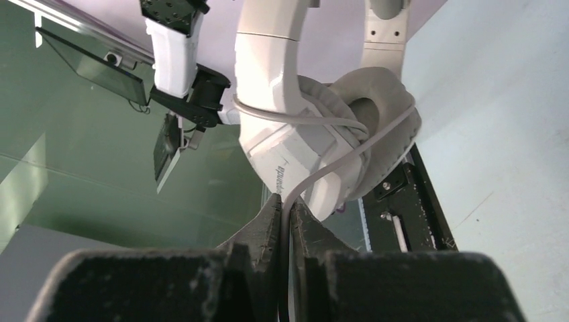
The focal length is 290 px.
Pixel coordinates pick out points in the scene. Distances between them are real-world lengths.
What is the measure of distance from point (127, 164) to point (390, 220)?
1382mm

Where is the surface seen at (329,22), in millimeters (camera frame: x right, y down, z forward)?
(104, -336, 695)

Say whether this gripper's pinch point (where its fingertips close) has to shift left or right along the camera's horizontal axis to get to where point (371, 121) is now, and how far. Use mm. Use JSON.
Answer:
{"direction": "right", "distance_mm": 74}

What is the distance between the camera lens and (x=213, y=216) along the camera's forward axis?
1724mm

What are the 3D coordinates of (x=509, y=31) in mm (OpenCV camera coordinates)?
(338, -198, 433)

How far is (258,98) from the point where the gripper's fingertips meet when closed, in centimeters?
6.5

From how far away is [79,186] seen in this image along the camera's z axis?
149.6 cm

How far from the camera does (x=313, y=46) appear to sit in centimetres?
74.3

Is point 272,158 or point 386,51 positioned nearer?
point 272,158

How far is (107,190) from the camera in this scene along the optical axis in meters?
1.534

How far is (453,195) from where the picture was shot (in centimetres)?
41.7

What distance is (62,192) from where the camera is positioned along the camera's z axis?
4.953 ft

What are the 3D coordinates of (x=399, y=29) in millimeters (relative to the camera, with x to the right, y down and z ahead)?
(100, -117, 255)

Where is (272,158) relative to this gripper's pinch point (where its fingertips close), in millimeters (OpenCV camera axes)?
(-9, -20, 49)

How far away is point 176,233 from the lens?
5.863ft

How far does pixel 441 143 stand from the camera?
0.469m

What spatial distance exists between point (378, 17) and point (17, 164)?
1.790m

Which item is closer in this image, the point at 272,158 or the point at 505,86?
the point at 272,158

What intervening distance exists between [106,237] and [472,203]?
6.498ft

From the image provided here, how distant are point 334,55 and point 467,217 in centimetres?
53.0

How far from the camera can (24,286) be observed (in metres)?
1.418

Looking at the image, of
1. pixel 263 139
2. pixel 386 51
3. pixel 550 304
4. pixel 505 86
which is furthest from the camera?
pixel 505 86

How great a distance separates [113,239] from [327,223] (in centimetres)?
166.9

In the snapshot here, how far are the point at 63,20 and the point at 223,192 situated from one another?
1.147 meters

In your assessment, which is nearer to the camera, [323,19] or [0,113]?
[323,19]

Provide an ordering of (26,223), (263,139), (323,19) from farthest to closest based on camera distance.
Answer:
(26,223) → (323,19) → (263,139)

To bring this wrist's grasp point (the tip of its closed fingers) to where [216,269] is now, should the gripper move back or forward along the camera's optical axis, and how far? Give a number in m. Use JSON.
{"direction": "back", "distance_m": 0.117}
